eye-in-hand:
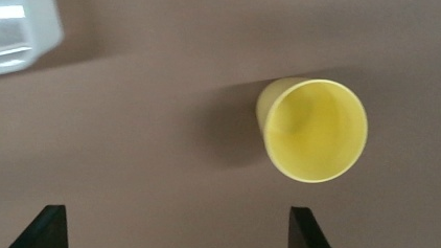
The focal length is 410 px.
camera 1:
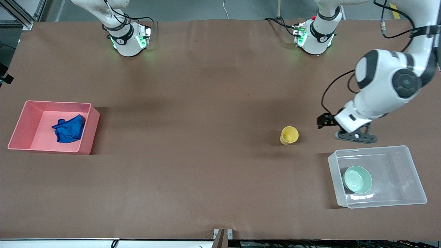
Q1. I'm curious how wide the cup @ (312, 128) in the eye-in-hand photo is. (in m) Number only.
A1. 0.080

